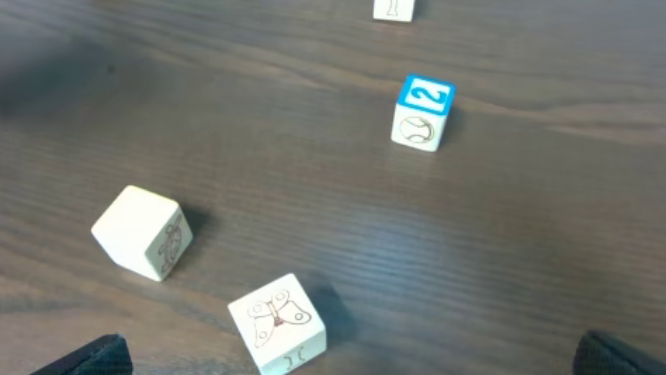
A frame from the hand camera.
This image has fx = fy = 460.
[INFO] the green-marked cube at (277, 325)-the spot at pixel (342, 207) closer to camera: the green-marked cube at (277, 325)
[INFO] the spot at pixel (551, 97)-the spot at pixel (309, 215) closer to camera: the spot at pixel (309, 215)
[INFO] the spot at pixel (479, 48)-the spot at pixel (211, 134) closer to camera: the spot at pixel (211, 134)
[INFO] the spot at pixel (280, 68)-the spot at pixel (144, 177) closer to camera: the spot at pixel (144, 177)
